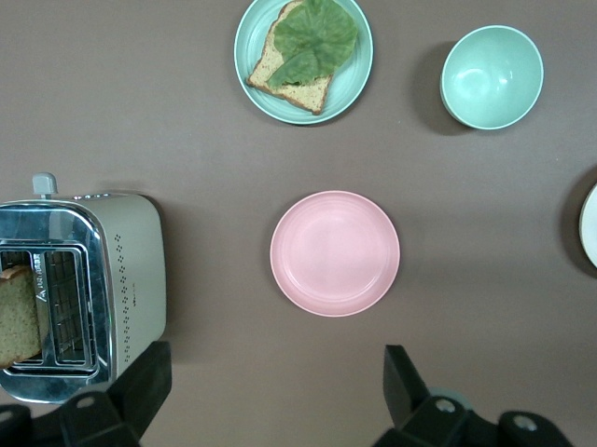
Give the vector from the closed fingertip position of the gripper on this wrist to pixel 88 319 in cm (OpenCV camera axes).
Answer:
(-24.4, 4.8, 26.3)

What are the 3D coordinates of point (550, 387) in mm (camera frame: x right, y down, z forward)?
(416, 268, 597)

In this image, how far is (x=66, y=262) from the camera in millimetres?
438

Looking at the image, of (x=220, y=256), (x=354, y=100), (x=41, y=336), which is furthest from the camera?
(x=220, y=256)

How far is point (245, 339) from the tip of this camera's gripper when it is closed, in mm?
467

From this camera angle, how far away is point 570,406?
1.968 ft

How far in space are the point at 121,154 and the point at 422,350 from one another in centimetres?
58.1

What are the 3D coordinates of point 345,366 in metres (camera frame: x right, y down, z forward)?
(0.074, 0.234, 0.607)

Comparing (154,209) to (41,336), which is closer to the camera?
(41,336)

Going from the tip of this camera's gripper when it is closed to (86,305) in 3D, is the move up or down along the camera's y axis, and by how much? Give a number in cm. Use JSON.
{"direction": "down", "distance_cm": 3.1}

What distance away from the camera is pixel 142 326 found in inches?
19.61

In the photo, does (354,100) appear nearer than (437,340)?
Yes

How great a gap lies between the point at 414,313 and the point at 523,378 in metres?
0.217

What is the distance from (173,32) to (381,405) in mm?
688

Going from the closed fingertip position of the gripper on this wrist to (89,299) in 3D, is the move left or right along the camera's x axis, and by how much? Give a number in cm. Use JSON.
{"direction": "left", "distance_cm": 23.9}

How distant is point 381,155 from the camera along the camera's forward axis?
55.5 cm

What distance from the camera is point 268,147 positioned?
0.559m

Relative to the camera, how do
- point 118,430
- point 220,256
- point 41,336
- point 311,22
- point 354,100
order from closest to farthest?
point 118,430 < point 41,336 < point 311,22 < point 354,100 < point 220,256

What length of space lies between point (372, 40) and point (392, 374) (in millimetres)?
522

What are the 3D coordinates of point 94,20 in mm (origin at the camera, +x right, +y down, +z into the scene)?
(-312, -314, 541)

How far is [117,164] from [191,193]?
5.00 inches

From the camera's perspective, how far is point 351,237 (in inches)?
22.51

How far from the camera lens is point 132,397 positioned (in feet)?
0.386

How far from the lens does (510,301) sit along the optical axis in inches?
22.82

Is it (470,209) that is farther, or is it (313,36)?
(470,209)

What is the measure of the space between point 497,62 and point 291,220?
1.227ft

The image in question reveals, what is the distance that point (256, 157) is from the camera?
562 millimetres
